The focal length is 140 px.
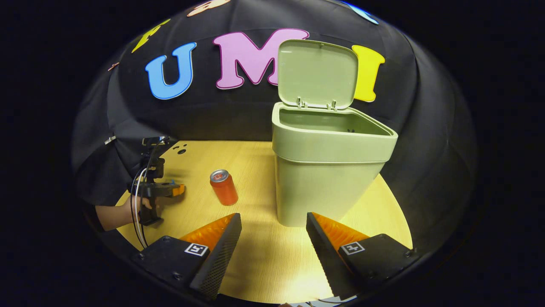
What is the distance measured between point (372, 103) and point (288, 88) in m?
0.432

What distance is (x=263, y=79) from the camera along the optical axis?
428mm

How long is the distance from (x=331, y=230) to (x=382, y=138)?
14.3cm

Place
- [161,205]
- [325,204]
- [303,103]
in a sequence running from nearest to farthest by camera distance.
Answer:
[325,204] → [303,103] → [161,205]

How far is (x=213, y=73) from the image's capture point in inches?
15.84

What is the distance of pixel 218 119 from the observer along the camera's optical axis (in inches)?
23.28

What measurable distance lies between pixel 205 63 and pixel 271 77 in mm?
284

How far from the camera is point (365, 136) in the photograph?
13.7 centimetres

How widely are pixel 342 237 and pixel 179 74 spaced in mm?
720

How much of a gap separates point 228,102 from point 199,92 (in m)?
0.152

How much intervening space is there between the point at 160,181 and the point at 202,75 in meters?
0.538

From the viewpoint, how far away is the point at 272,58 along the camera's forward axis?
360 millimetres

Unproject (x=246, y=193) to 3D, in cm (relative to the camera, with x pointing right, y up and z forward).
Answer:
(-8.3, -13.0, 42.0)

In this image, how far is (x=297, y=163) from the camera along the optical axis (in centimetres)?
16.9

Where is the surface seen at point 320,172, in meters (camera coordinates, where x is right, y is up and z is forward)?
(0.065, -0.022, 0.176)

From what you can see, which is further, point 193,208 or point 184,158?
point 184,158

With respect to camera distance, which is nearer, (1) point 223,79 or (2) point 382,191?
(2) point 382,191

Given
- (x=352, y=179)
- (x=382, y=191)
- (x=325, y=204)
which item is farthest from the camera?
(x=382, y=191)

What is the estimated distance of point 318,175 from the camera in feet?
0.591

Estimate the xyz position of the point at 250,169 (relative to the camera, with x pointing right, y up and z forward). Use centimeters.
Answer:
(-8.7, -5.1, 52.8)

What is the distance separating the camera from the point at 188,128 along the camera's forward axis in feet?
2.097

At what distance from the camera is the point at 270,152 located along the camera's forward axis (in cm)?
63.0

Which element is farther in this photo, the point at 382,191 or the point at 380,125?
the point at 382,191
